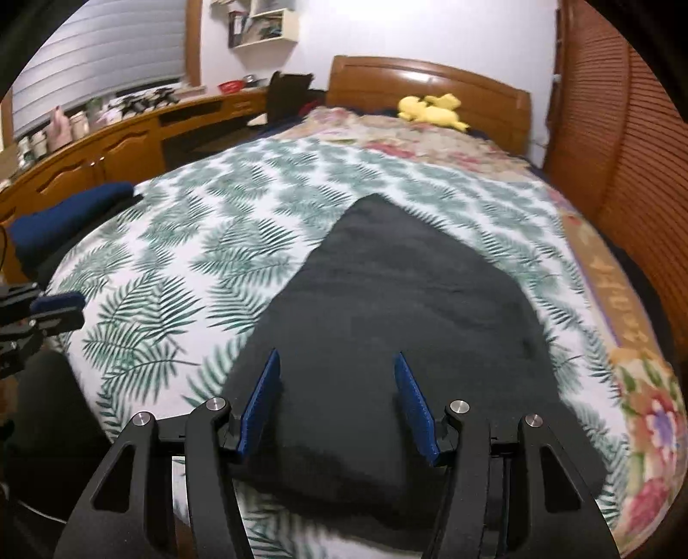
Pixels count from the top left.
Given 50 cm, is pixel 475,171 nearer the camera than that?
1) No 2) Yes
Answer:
1) No
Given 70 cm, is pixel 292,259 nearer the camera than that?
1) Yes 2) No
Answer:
1) Yes
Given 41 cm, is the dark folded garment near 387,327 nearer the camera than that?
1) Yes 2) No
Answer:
1) Yes
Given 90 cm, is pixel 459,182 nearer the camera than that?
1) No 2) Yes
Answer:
2) Yes
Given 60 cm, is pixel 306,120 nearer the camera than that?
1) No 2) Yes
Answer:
1) No
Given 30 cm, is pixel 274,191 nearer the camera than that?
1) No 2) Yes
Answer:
1) No
